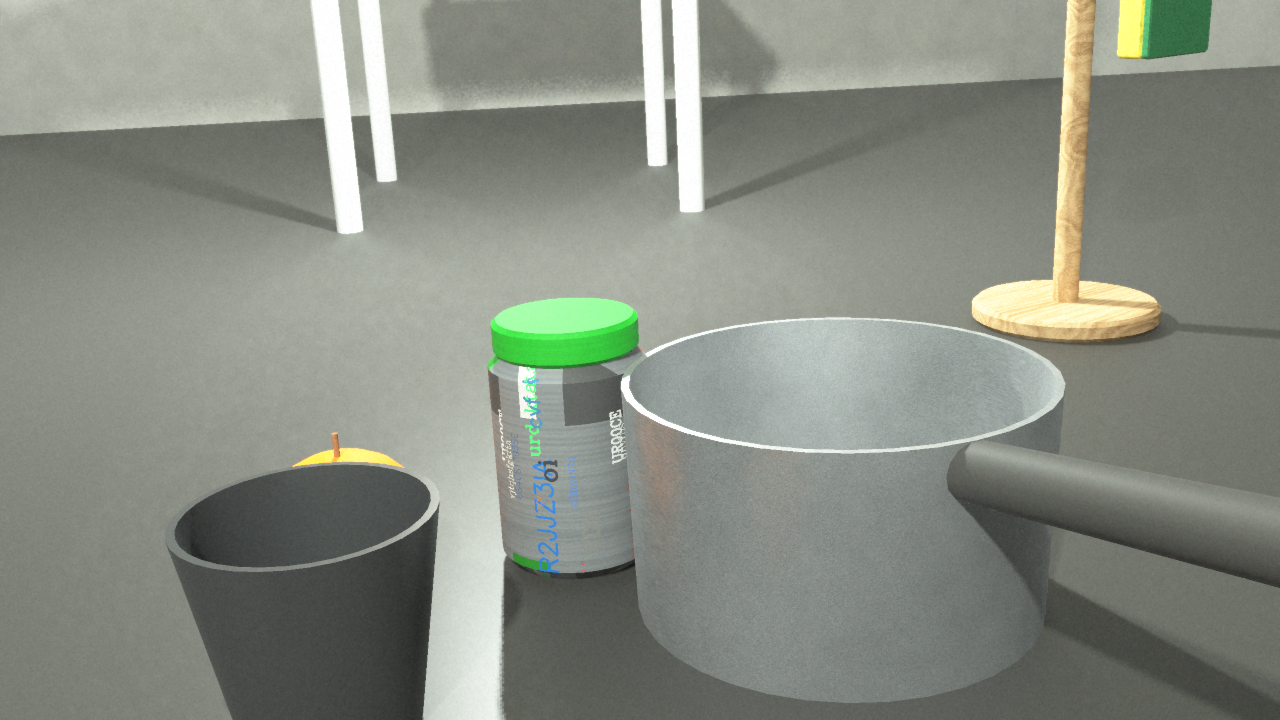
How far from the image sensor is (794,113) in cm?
231.7

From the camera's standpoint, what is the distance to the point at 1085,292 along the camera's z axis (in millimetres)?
905

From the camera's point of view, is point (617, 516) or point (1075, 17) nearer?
point (617, 516)

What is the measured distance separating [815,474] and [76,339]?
748 millimetres

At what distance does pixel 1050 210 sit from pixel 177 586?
1.007m

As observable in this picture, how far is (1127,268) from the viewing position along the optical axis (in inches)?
40.50

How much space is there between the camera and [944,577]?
1.386ft

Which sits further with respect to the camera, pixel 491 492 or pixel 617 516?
pixel 491 492

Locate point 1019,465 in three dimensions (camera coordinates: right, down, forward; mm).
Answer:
(117, 33, 381)

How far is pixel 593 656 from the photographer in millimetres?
472

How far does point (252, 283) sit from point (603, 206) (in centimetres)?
45.1

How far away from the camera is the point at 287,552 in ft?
1.483

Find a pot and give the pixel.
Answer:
(879,525)

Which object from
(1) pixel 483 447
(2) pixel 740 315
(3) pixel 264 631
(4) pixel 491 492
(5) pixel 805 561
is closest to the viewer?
(3) pixel 264 631

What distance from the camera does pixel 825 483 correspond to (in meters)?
0.409

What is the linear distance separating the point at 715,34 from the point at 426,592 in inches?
95.56

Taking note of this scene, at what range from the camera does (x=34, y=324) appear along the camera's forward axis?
1.017 m

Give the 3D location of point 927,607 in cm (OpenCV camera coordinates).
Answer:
(9.9, 8.5, 42.4)
